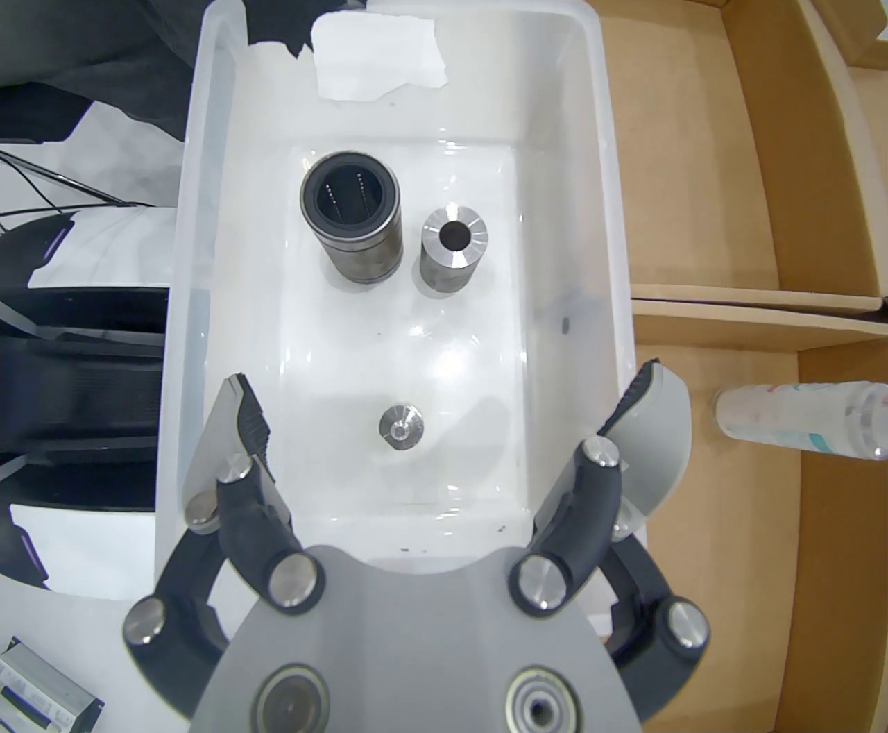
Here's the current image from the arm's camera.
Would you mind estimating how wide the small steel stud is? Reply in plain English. The real-world width of the small steel stud is close to 0.9 inches.
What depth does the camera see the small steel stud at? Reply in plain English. The estimated depth of the small steel stud from the camera is 7.1 inches.
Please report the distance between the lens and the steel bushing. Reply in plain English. In camera coordinates, the steel bushing has a depth of 7.7 inches.
